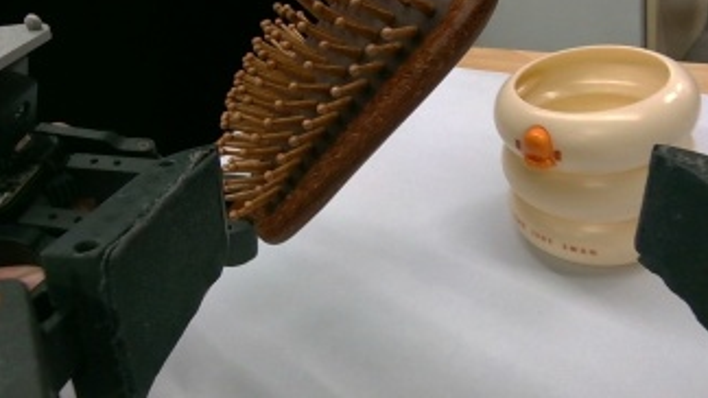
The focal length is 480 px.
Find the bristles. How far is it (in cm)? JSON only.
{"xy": [331, 60], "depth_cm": 16.0}
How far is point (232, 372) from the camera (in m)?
0.271
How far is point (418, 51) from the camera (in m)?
0.130
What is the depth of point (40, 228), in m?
0.184
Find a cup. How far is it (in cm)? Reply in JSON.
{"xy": [593, 158], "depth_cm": 22.5}
